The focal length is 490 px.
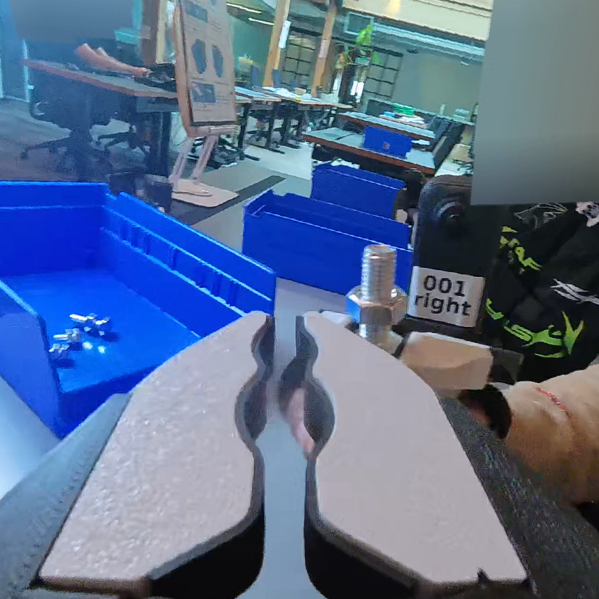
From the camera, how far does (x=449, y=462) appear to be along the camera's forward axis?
80 mm

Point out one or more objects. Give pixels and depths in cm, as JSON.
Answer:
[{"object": "bolt", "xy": [377, 272], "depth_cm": 14.7}]

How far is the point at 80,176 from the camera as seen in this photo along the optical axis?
353.2 centimetres

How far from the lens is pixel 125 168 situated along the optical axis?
4.437 metres

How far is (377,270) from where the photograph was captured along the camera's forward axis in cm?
14.6

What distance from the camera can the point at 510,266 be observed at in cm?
98.7

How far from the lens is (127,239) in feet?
1.888

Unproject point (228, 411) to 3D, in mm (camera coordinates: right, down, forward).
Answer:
(-13, 22, 90)

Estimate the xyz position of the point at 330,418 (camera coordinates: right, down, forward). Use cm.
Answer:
(0.6, 2.3, 9.2)

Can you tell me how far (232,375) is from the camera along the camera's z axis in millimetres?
100

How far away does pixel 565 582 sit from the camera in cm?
6.1
